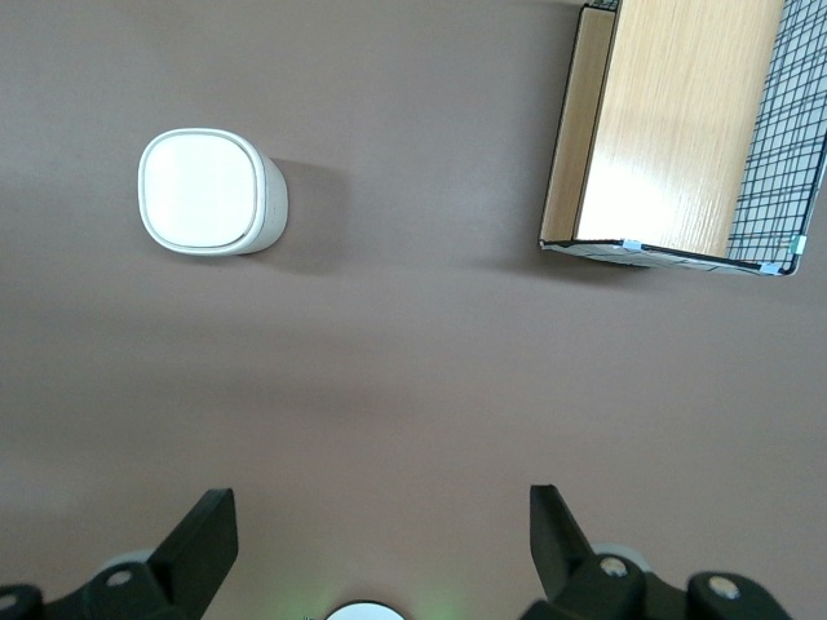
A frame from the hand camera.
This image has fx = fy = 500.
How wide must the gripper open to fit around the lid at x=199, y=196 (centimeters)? 12.3 centimeters
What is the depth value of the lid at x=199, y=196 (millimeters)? 518 millimeters
